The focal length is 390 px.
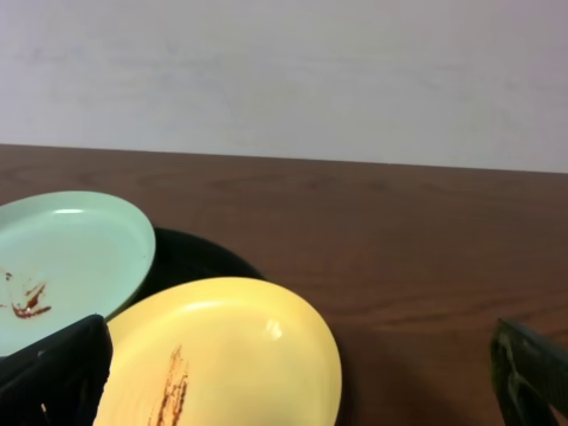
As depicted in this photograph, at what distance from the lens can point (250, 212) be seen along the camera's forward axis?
46.7 cm

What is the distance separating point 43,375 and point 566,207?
59.8 centimetres

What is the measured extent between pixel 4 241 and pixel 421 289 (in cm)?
39.1

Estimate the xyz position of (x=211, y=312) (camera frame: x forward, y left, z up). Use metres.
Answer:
(0.298, 0.056, -0.077)

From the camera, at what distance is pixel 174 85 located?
22.18 inches

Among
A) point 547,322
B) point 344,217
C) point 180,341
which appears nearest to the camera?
point 180,341

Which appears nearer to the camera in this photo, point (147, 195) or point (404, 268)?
point (404, 268)

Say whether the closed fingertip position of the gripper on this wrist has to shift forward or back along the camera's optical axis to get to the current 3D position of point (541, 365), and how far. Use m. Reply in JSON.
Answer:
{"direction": "back", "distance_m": 0.020}

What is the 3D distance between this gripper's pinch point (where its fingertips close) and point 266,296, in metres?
0.203

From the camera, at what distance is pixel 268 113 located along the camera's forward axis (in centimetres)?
57.4

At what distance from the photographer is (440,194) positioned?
520 mm

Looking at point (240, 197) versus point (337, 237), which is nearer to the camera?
point (337, 237)

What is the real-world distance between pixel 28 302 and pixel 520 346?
34.8 centimetres

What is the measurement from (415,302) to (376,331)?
54 millimetres

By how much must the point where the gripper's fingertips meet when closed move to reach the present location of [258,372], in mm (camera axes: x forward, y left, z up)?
(159, 19, -71)

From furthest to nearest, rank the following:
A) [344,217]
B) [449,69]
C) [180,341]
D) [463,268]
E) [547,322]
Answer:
[449,69] → [344,217] → [463,268] → [547,322] → [180,341]

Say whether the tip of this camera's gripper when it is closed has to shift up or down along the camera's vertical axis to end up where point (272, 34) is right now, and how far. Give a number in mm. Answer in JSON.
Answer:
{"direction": "up", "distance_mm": 275}

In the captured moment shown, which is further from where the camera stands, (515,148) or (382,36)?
(515,148)

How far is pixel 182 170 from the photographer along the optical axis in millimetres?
560

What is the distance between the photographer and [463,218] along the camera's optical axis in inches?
18.35

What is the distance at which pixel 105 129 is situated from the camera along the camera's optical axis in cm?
60.8

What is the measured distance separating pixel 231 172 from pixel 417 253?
0.287 meters

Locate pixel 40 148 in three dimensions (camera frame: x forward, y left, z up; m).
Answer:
(0.619, 0.388, 0.103)

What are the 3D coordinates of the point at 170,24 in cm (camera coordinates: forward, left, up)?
(51.9, 15.2, 25.5)

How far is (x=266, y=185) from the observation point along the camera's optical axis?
0.527 metres

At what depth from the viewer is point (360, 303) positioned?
0.338 m

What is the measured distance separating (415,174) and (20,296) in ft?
1.639
